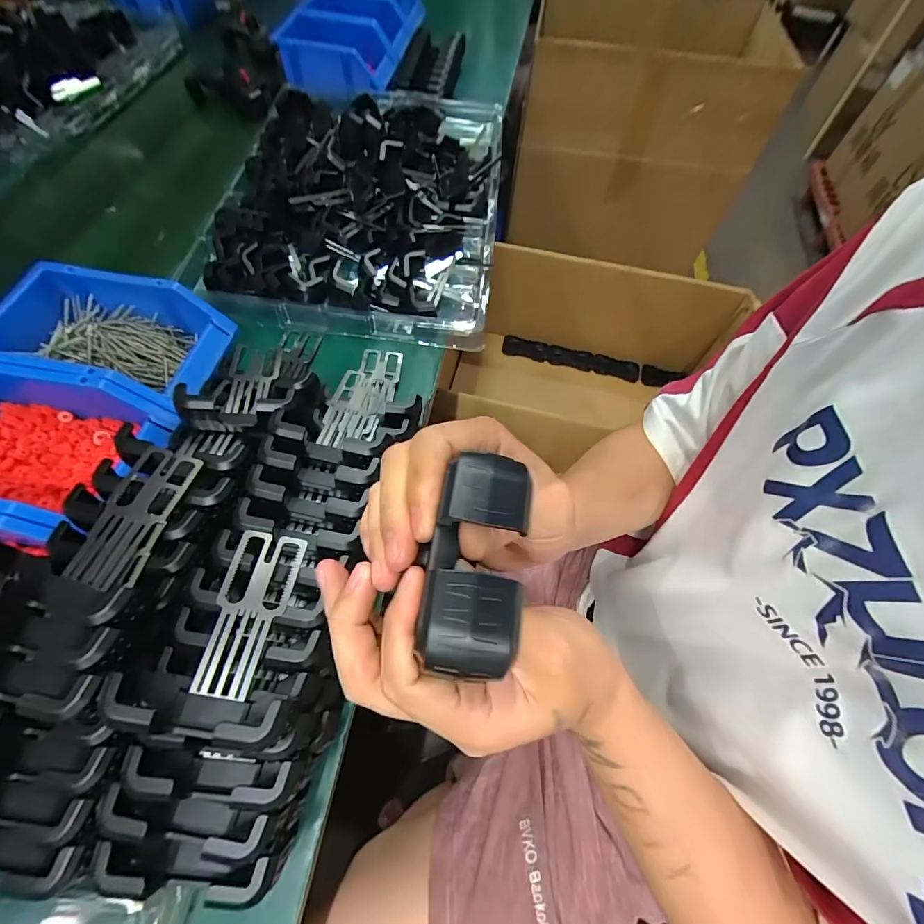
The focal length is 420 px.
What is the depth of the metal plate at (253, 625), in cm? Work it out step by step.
Edges: (285, 536), (217, 699)
True span ≈ 11.1 cm
Span in pixels = √((285 - 217)² + (699 - 536)²) = 177 px
Depth = focal length × true span / span in pixels = 420 × 11.1 / 177 = 26.3 cm
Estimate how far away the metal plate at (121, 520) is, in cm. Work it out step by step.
Edges: (179, 453), (94, 589)
True span ≈ 10.8 cm
Span in pixels = √((179 - 94)² + (589 - 453)²) = 160 px
Depth = focal length × true span / span in pixels = 420 × 10.8 / 160 = 28.4 cm
